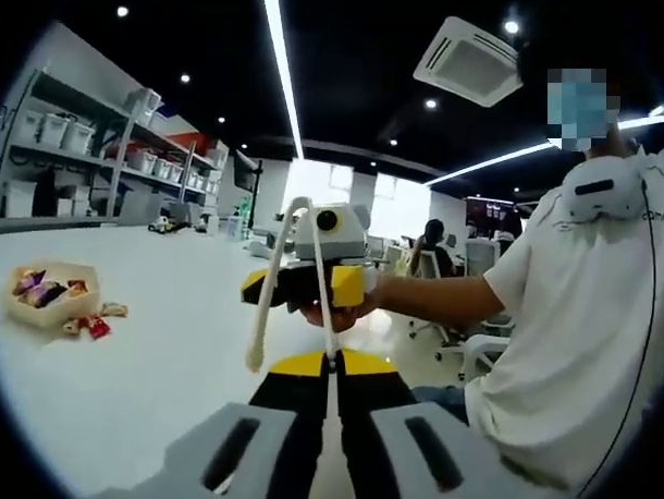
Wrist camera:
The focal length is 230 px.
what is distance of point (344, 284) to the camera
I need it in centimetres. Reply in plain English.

Relative to the camera, point (344, 284) sits at a depth of 13.2 centimetres.

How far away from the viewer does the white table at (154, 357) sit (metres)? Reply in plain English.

From where the picture was taken, the white table at (154, 357) is about 0.157 metres away.

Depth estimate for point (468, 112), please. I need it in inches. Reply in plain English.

Along the camera's viewing axis, point (468, 112) is 97.3 inches out.

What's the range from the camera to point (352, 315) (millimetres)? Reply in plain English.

The range from the camera to point (352, 315) is 254 millimetres.

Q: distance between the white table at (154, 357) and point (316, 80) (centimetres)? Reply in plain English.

In the real scene, the white table at (154, 357) and point (316, 80) are separated by 350.0 centimetres, point to point.

